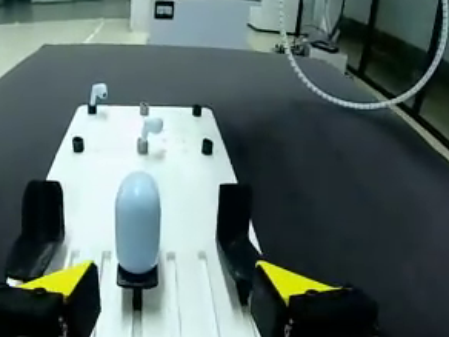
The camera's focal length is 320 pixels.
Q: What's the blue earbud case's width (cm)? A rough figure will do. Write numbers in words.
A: Two centimetres.
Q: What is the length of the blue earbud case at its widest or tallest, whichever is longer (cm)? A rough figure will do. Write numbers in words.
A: Five centimetres.
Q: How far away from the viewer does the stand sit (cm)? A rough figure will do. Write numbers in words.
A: Sixteen centimetres.
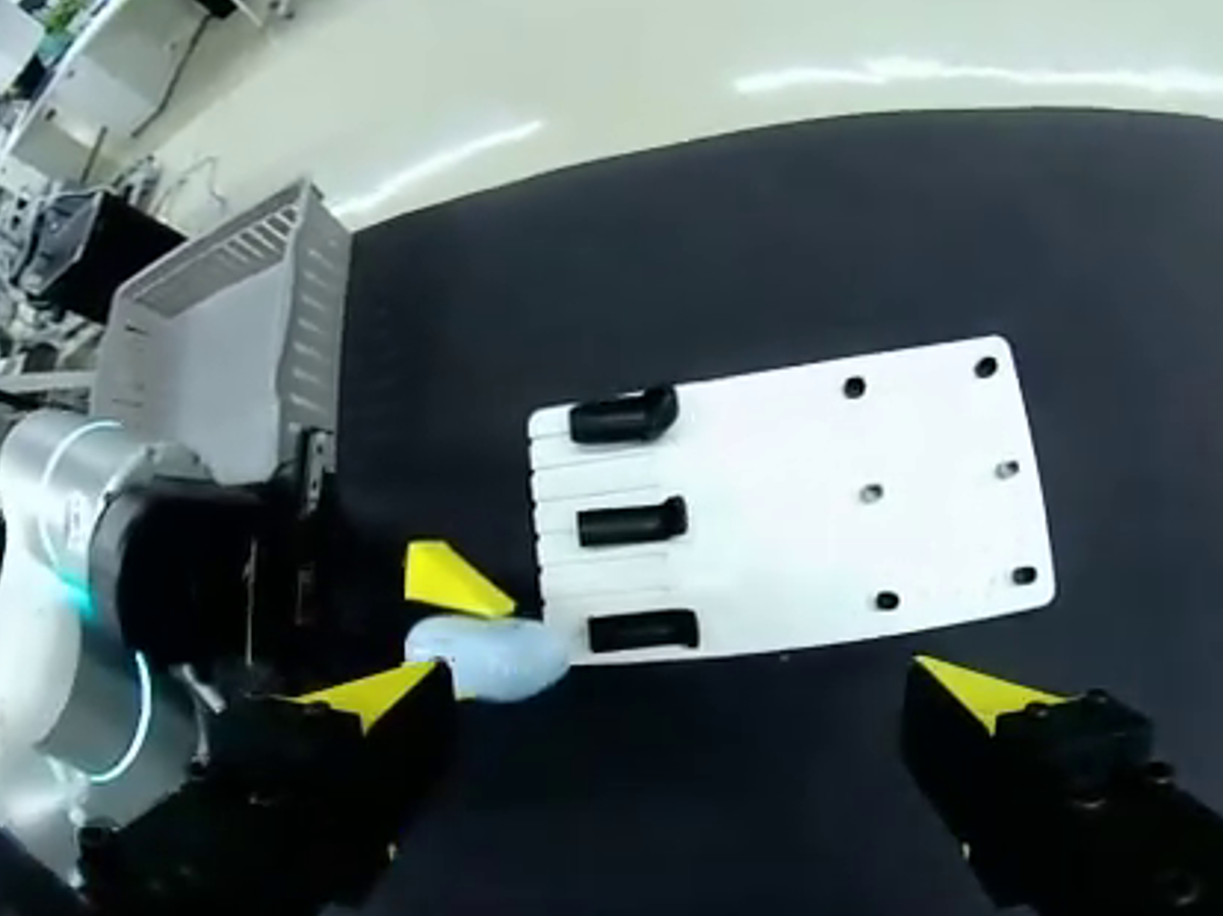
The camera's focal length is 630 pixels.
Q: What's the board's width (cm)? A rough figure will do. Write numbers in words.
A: Sixteen centimetres.
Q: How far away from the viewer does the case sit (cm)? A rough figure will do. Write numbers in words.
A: Eighteen centimetres.
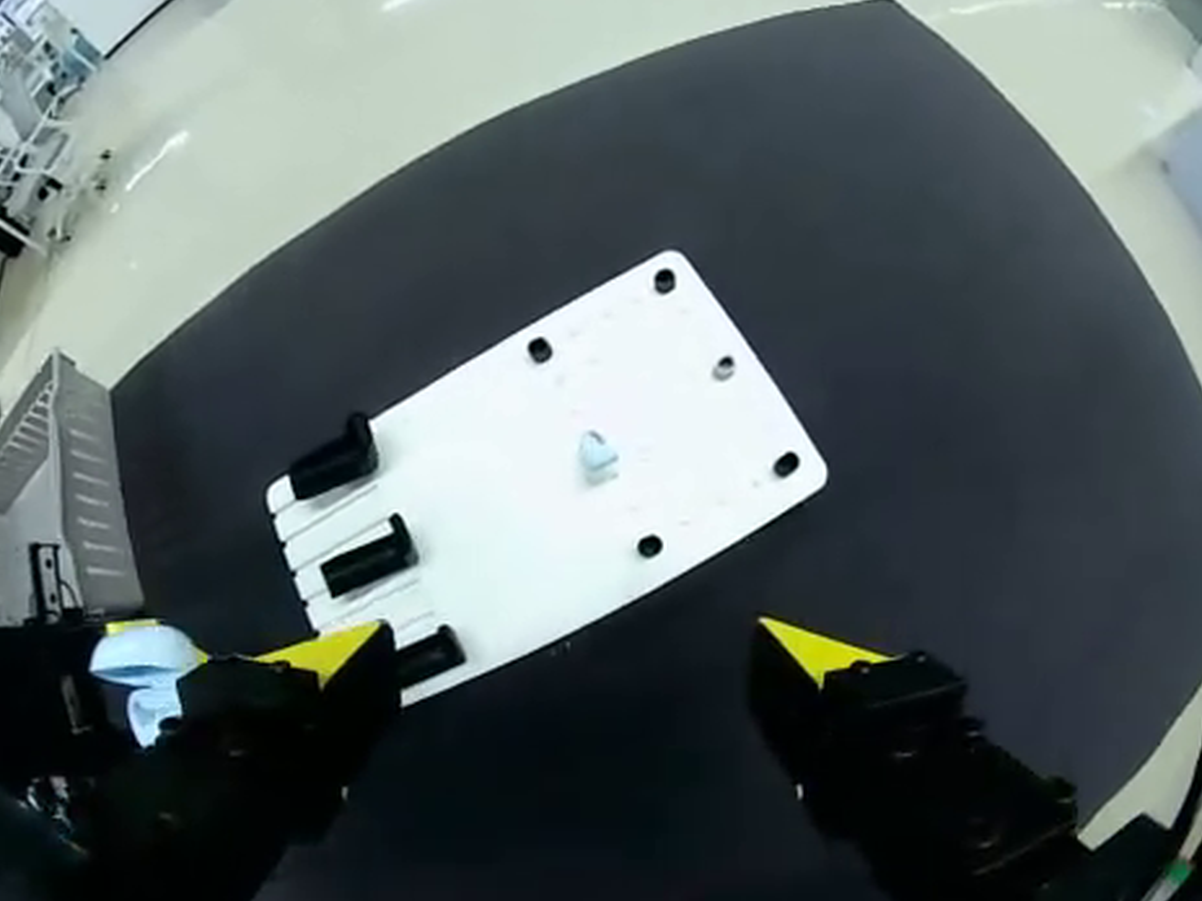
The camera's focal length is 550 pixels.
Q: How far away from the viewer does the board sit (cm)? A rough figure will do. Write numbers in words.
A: Twenty-nine centimetres.
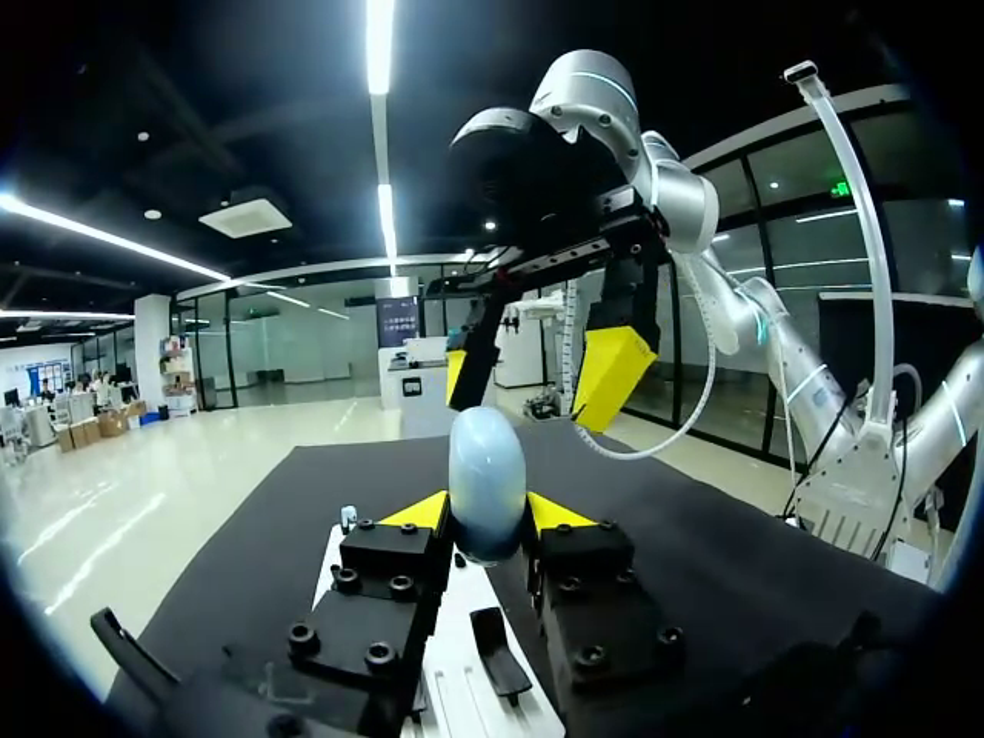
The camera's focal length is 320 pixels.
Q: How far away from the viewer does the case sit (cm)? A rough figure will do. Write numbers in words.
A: Nine centimetres.
